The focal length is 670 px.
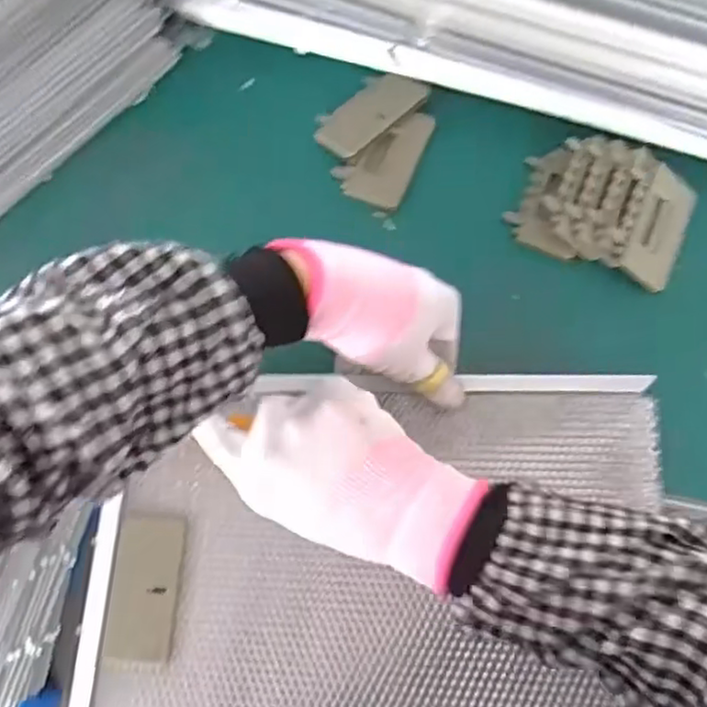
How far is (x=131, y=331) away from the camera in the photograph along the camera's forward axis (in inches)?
10.63

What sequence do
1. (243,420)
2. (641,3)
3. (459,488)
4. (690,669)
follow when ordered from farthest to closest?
1. (641,3)
2. (243,420)
3. (459,488)
4. (690,669)

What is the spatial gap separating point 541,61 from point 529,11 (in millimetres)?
36

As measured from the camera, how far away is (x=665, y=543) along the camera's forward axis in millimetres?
315

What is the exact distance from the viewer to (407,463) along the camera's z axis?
352 mm

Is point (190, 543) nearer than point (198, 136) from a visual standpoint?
Yes

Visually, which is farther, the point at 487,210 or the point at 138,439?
the point at 487,210

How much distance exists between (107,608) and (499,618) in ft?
0.796

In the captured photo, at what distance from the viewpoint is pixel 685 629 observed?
0.903ft

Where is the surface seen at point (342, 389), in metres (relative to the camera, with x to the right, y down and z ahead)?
(-0.006, 0.019, 0.355)

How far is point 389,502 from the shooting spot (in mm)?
344

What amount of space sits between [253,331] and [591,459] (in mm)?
239

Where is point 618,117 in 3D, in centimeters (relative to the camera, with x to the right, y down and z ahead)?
(19.9, -17.8, 50.3)

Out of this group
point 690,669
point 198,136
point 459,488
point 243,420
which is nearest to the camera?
point 690,669

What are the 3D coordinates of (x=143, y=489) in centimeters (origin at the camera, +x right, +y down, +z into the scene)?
(-13.6, 8.8, 43.4)

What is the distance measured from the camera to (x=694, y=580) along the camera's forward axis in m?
0.292

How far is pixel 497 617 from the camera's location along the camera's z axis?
323 millimetres

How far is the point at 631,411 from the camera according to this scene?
0.420 m

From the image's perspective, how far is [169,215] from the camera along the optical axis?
525mm

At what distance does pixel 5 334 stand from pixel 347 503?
0.181 metres

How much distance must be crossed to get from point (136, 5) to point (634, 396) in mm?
446

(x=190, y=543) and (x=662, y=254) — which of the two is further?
(x=662, y=254)
